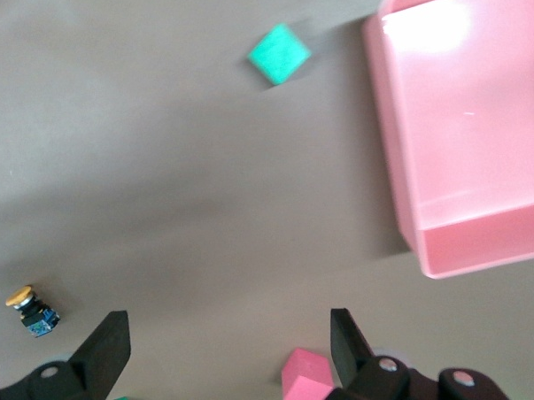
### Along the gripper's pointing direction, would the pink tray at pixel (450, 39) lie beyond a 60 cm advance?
No

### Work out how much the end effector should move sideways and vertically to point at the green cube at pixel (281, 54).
Right 4.5 cm, up 18.3 cm

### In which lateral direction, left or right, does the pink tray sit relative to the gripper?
Right

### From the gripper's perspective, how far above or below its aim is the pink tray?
Up 21.1 cm

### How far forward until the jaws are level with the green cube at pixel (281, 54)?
23.9 cm

